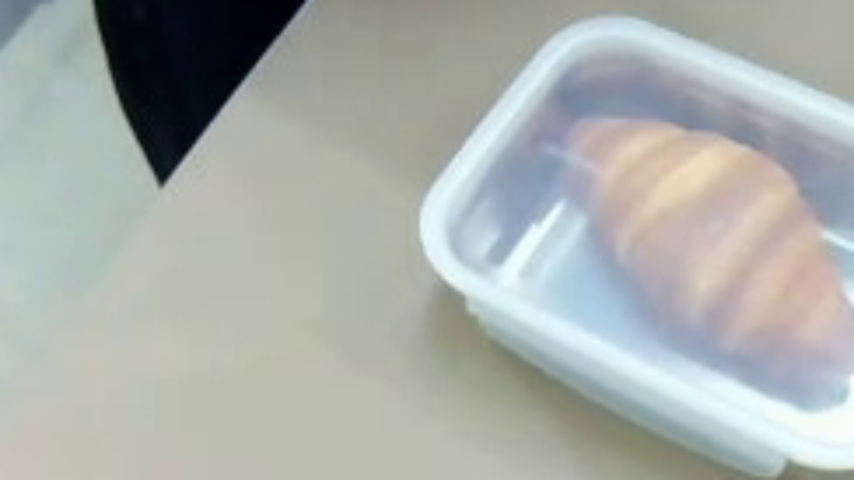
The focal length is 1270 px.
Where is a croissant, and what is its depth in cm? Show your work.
Location: (708, 225)
Endpoints: (640, 121), (811, 390)
Apparent span = √((811 - 640)² + (390 - 121)²) = 319 px
Real span ≈ 12.1 cm
Distance from the camera = focal length × real span / apparent span = 1270 × 12.1 / 319 = 48.2 cm
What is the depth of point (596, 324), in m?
0.487
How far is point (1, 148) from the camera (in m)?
1.735
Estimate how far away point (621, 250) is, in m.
0.469
